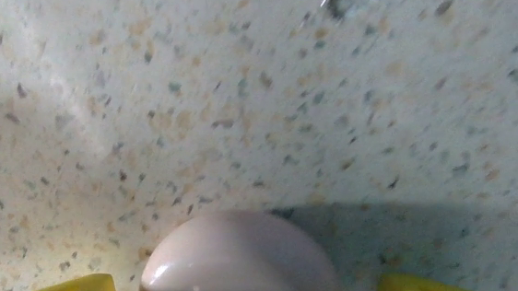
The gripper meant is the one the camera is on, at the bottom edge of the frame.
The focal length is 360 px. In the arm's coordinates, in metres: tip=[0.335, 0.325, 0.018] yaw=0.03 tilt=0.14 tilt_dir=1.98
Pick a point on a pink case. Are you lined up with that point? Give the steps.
Pink case: pixel (242, 285)
Where the gripper would land: (244, 289)
Offset right in the picture ~ 0.000 m
Offset up in the picture ~ 0.012 m
Picture right, in the arm's axes = (cos(yaw), sin(yaw)) = (cos(0.03), sin(0.03)) = (1.000, 0.030)
Picture up, in the arm's axes = (-sin(yaw), cos(yaw)) = (-0.030, 1.000)
Move = offset right * picture right + offset up * picture up = 0.000 * (1.000, 0.030) + 0.012 * (-0.030, 1.000) = (0.000, 0.012) m
Goal = tip + move = (0.335, 0.325) + (0.000, 0.012) = (0.335, 0.337) m
Length of the move = sqrt(0.000**2 + 0.012**2) = 0.012 m
Lined up (within 0.02 m)? 0.012 < 0.02, so yes
